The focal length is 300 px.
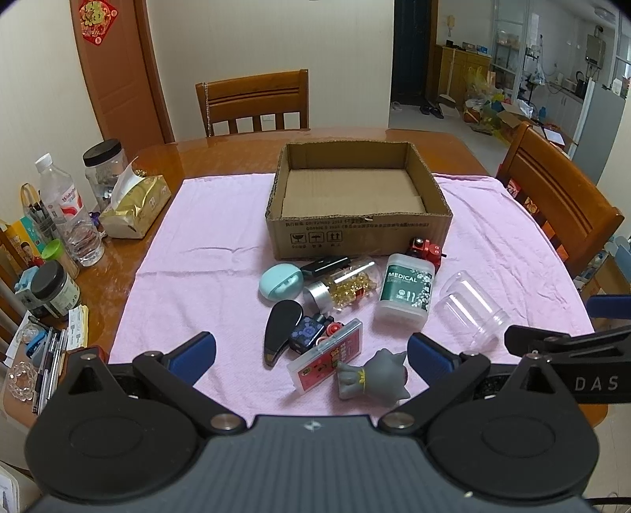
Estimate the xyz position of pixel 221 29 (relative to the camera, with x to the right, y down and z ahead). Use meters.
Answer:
(-0.642, -1.671, 1.514)

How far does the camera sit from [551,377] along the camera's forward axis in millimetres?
65

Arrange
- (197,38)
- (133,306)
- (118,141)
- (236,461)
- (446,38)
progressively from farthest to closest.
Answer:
(446,38) > (197,38) > (118,141) > (133,306) > (236,461)

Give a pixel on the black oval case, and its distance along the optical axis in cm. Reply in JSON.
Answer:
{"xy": [281, 328], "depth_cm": 33.6}

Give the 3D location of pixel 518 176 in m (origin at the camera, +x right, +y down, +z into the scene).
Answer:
(0.538, -0.230, 0.603)

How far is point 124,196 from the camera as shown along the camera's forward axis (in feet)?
1.511

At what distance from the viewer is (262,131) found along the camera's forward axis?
0.758 metres

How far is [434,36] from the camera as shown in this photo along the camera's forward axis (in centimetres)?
269.5

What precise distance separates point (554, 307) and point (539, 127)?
128.88 inches

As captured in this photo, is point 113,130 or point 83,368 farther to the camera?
point 113,130

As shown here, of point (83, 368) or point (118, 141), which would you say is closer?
point (83, 368)

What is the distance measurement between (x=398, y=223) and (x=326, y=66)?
6.509 ft

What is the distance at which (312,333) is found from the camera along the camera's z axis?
1.032 ft

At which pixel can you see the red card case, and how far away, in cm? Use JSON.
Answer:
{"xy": [327, 355], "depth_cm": 28.1}

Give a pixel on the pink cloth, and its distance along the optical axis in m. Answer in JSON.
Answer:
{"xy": [205, 257], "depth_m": 0.436}

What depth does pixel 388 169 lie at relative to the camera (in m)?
0.570

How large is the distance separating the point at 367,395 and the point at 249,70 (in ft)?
7.336

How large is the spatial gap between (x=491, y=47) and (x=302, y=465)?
15.130 ft

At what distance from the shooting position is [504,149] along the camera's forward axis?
244.1 centimetres

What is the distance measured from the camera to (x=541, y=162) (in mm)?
520
